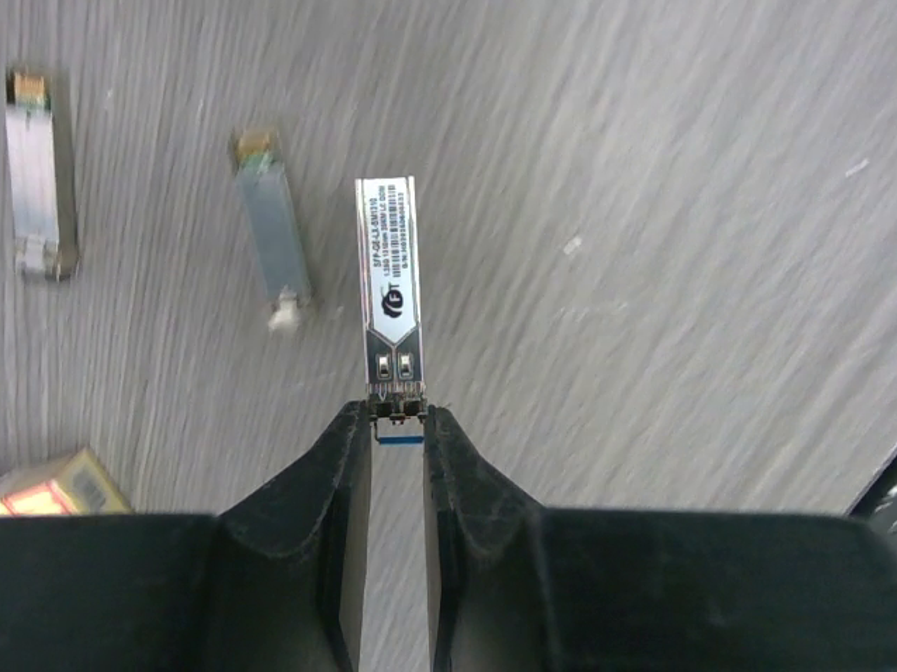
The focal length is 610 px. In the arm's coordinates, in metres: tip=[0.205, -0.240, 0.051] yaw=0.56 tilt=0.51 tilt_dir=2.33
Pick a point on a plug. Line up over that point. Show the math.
Plug: at (388, 272)
Where the gripper would land: (393, 411)
Offset right in the picture ≈ 0.000 m
Offset up in the picture ≈ 0.036 m
Picture right, in the arm's axes = (cos(yaw), sin(yaw)) = (cos(0.56), sin(0.56)) = (0.847, 0.531)
Picture up, in the arm's axes = (-sin(yaw), cos(yaw)) = (-0.531, 0.847)
Move = offset right · picture right + offset up · picture up = 0.000 · (0.847, 0.531) + 0.036 · (-0.531, 0.847) = (-0.019, 0.030) m
Target = tip + move = (0.205, -0.240) + (-0.019, 0.030) = (0.186, -0.210) m
Distance to move = √((-0.019)² + 0.030²) = 0.036 m
Already lined up (within 0.02 m)? 0.036 ≥ 0.02, so no
